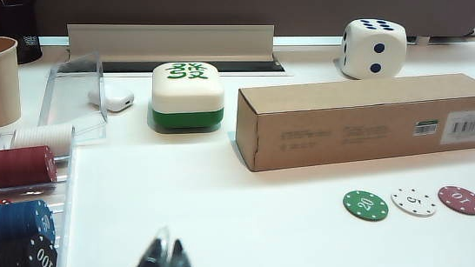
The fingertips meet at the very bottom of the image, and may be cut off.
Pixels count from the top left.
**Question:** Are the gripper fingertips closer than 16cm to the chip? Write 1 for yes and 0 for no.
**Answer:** 0

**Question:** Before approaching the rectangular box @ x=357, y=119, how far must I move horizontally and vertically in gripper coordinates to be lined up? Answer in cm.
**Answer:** Right by 16.4cm and down by 13.7cm

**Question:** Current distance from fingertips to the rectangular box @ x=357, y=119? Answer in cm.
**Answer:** Approximately 35.2cm

